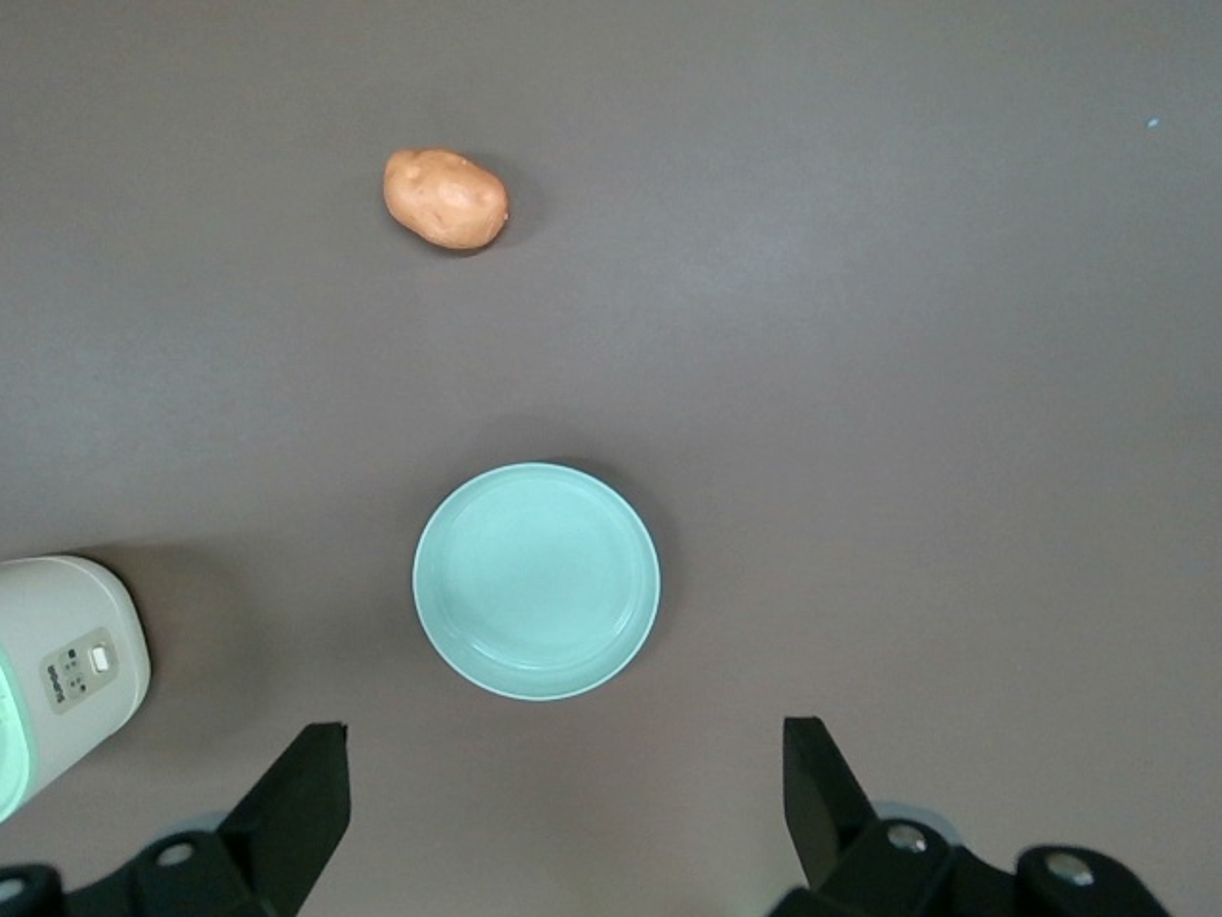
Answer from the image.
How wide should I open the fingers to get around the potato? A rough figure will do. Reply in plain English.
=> Measured across, the potato comes to 9 cm.
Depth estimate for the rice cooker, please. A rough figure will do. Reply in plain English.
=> In camera coordinates, the rice cooker has a depth of 52 cm.
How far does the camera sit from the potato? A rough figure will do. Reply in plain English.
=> Measured from the camera, the potato is 53 cm away.
